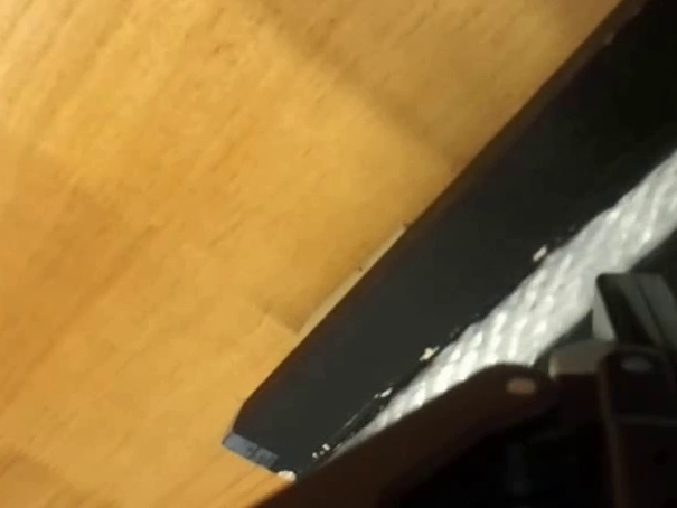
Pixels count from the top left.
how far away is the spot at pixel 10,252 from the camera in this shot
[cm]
30.8 centimeters
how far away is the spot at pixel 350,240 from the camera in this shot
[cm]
26.8 centimeters
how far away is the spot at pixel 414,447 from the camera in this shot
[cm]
10.5 centimeters
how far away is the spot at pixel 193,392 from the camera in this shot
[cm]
33.2 centimeters
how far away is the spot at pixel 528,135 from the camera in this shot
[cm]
17.0 centimeters
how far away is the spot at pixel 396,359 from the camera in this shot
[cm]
21.4 centimeters
